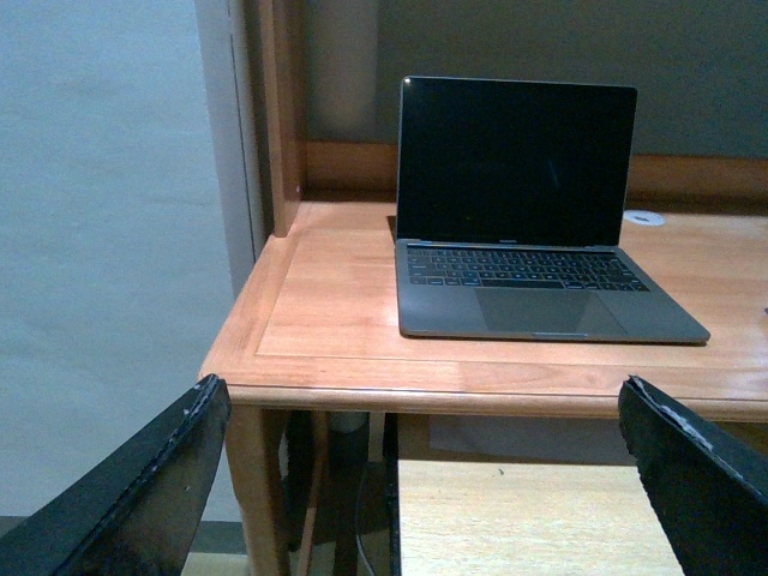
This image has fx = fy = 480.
For alignment with the desk leg at pixel x=255, y=432, how should the TCP move sideways and vertically in the tool frame?
Answer:
12.3 centimeters left, 25.1 centimeters down
I'd like the distance from the camera to the desk leg at pixel x=255, y=432.
Answer:
approximately 42.7 centimeters
